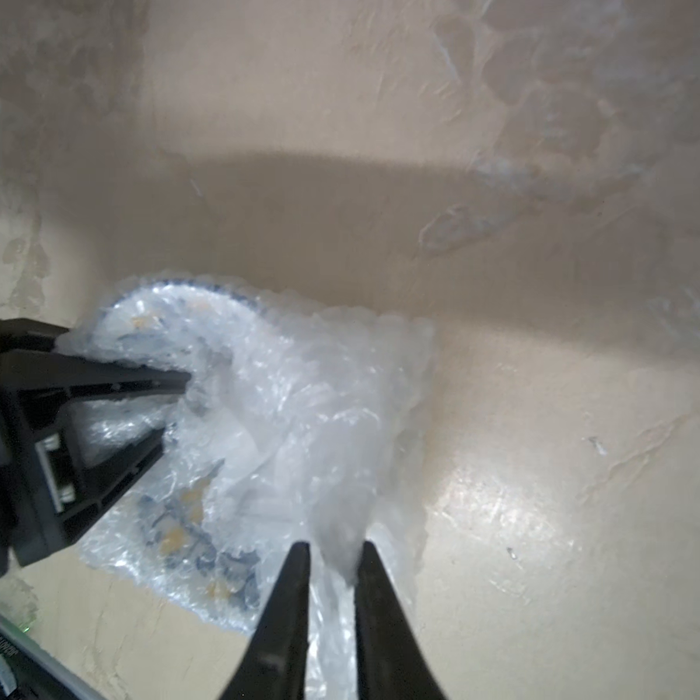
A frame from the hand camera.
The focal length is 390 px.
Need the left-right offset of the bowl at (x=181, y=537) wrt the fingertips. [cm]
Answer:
6 to the left
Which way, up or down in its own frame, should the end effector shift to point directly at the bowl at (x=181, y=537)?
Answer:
down
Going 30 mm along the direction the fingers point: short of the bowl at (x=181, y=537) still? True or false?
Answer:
True
